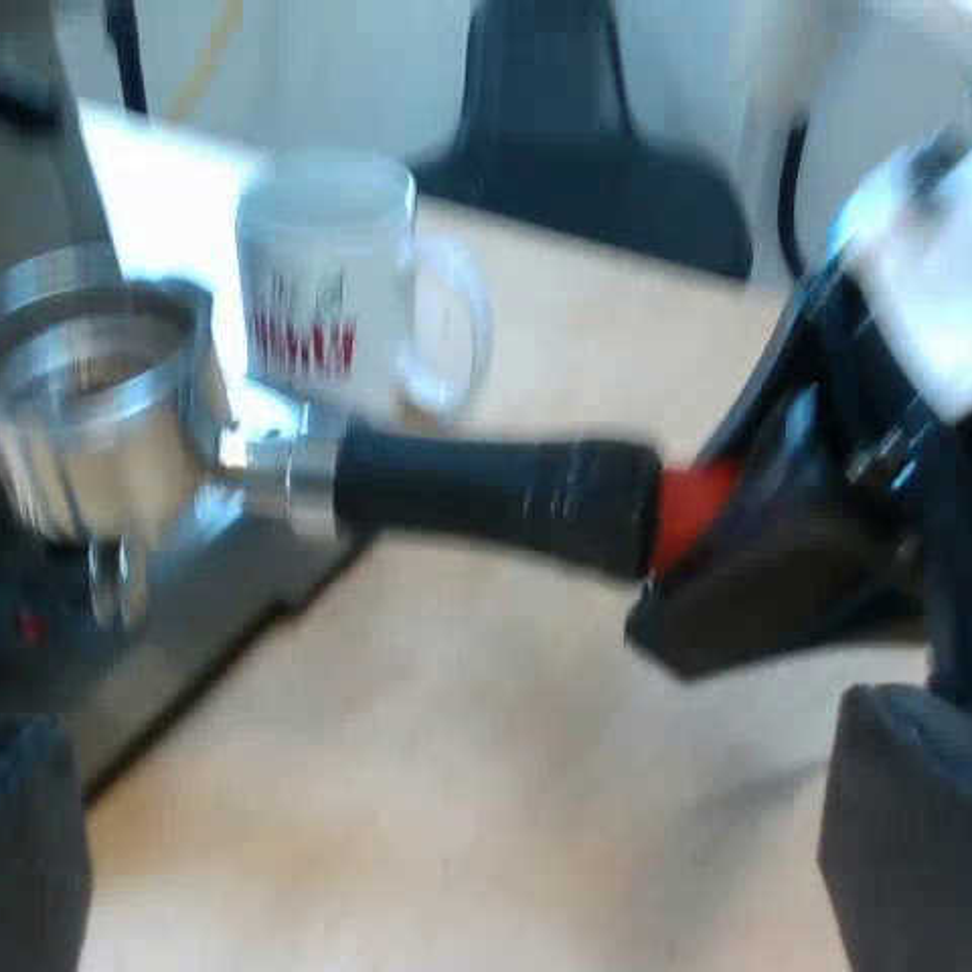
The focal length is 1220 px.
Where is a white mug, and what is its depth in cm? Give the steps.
Location: (331, 252)
Endpoints: (241, 285), (482, 285)
Apparent size = 482 - 241 = 241 px
Physical size ≈ 10.7 cm
Distance = focal length · physical size / apparent size = 1220 · 10.7 / 241 = 54.2 cm
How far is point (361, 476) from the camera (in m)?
0.276
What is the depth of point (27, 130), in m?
0.381
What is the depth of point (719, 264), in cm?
106.4
